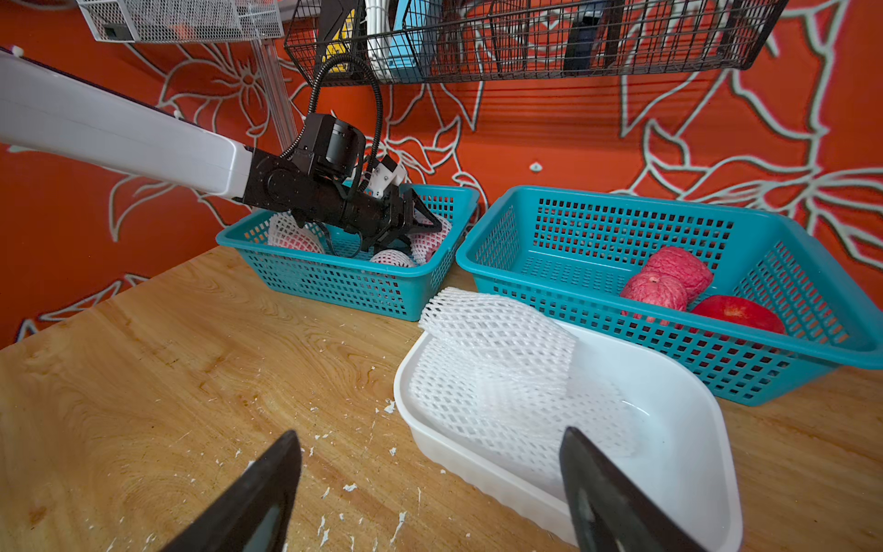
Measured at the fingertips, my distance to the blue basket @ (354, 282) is 33.3 cm.
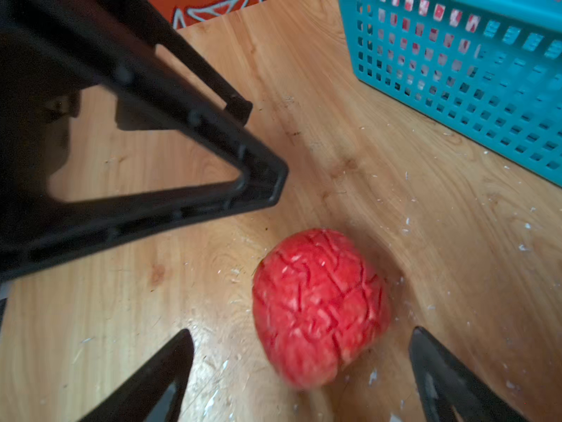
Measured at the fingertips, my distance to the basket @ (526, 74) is 18.1 cm.
